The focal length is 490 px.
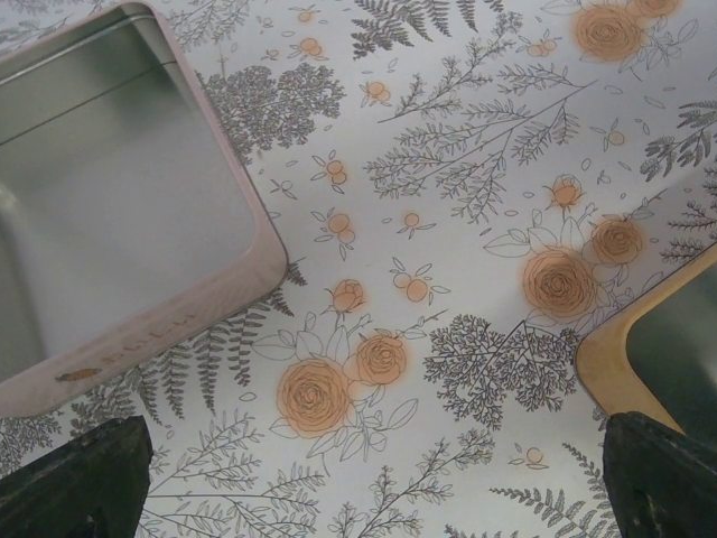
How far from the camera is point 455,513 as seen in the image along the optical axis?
236 mm

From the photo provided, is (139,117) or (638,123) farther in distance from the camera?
(139,117)

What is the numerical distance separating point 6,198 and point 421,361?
29.7 cm

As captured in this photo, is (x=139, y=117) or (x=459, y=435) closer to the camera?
(x=459, y=435)

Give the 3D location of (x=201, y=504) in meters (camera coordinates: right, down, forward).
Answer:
(-0.081, 0.122, 0.250)

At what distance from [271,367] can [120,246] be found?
0.418 feet

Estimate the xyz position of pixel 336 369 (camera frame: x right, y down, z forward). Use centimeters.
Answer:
(-1.2, 5.4, 26.3)

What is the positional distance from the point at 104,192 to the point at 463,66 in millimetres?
247

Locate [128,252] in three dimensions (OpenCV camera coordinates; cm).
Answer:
(-14.3, -1.0, 30.2)

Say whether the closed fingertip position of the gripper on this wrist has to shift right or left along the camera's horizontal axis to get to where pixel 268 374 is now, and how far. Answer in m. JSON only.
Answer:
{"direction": "left", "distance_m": 0.052}

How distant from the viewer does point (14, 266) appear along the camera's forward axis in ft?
1.020

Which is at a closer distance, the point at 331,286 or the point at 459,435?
the point at 459,435

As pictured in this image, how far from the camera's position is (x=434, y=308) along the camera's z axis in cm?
26.7

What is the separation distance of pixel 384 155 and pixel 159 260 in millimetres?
152

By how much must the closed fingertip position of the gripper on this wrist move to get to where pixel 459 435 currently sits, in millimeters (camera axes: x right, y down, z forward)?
(49, 51, 151)

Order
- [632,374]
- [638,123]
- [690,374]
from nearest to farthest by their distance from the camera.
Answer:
[632,374]
[690,374]
[638,123]

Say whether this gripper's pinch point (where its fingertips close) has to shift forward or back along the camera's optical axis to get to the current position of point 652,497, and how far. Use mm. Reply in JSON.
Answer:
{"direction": "back", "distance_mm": 17}

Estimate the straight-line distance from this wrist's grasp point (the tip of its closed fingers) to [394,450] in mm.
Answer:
164

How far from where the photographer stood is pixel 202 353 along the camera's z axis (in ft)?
0.897

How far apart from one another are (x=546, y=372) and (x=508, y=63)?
194 millimetres

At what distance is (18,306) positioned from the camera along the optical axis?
0.301m

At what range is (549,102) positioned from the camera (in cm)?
29.6

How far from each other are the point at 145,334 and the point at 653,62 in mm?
338

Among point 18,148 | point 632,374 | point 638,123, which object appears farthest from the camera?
point 18,148

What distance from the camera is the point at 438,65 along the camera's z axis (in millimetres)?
312

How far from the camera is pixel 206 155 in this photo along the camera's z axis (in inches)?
12.35

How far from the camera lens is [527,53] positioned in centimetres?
30.8
